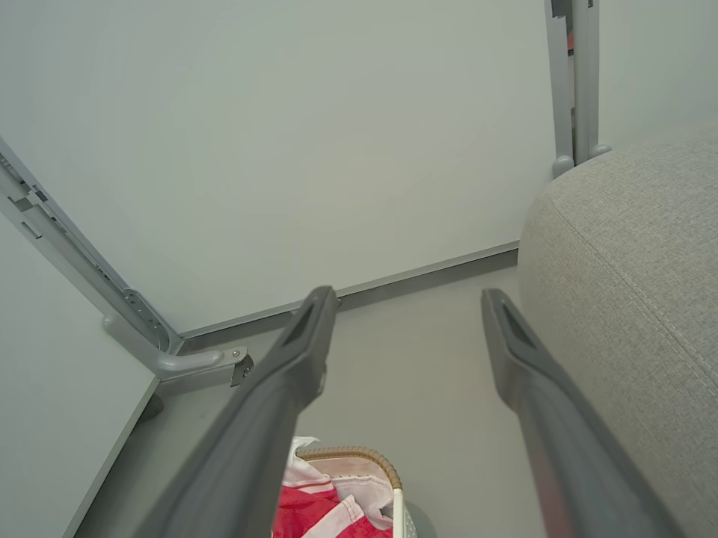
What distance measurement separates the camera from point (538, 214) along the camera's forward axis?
412 millimetres

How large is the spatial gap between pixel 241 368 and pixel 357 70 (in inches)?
24.75

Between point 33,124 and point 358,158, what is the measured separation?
0.58 meters

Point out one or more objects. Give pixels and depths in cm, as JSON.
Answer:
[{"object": "clothing", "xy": [310, 508], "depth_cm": 44.2}]

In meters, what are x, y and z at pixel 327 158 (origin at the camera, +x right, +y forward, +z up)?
(-0.058, 0.688, 0.205)

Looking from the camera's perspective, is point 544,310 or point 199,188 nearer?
point 544,310

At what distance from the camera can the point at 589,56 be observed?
0.56m

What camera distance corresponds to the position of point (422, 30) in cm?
56.3

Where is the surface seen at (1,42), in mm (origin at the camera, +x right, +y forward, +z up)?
(-570, 596, 361)

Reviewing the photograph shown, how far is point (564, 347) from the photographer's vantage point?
0.34 metres

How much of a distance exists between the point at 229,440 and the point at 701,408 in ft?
0.86

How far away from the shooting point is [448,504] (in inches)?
19.26

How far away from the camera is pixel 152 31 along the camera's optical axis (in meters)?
0.59

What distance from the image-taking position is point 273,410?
2.89 inches

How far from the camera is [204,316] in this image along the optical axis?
926 millimetres

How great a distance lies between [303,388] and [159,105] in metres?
0.72

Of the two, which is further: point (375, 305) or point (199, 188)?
point (375, 305)

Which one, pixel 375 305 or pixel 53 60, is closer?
pixel 53 60
